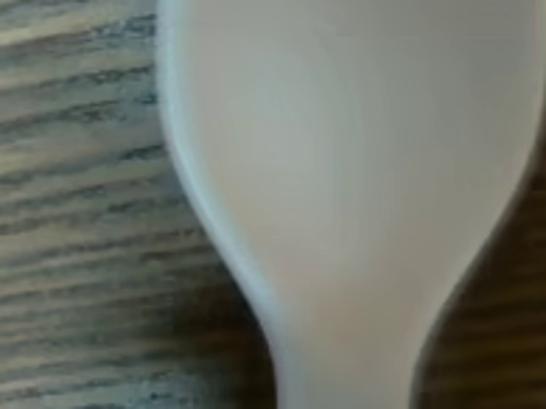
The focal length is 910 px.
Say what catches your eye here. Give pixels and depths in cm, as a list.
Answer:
- white spoon [354, 91]: 8.1 cm

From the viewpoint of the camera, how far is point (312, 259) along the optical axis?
86 mm

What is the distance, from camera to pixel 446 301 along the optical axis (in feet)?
0.289

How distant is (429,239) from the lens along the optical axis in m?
0.084

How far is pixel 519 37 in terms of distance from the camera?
3.12 inches

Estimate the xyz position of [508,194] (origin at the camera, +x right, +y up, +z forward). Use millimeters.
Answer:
(22, 1, 84)

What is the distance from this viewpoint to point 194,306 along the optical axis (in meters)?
0.093

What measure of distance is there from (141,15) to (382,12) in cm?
2.2

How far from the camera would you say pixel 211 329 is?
9.4cm

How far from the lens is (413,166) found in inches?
3.25

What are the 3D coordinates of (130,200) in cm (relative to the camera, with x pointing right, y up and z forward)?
(-1.4, 0.0, 9.0)

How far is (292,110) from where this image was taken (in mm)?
83
